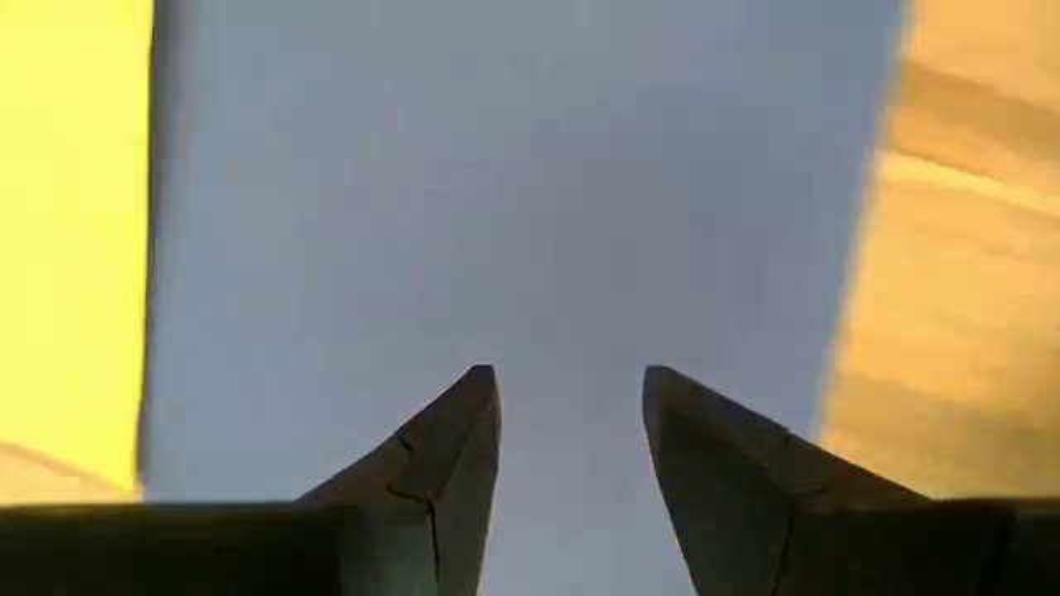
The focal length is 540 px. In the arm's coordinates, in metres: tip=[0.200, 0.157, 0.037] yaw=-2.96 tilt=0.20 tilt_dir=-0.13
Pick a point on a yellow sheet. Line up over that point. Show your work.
Yellow sheet: at (75, 42)
Spot straight below the gripper: (597, 313)
Offset right in the image ≈ -0.154 m
Offset up in the image ≈ 0.075 m
Image right, in the arm's axes = (cos(yaw), sin(yaw)) = (cos(-2.96), sin(-2.96)) = (-0.984, -0.181)
Image up, in the arm's axes = (-sin(yaw), cos(yaw)) = (0.181, -0.984)
Move = offset right * image right + offset up * image up = -0.154 * (-0.984, -0.181) + 0.075 * (0.181, -0.984) = (0.165, -0.046) m
Goal = tip + move = (0.200, 0.157) + (0.165, -0.046) = (0.365, 0.111) m
Length of the move = sqrt(0.165^2 + (-0.046)^2) = 0.171 m
Lined up before moving (within 0.02 m)? 0.171 >= 0.02, so no
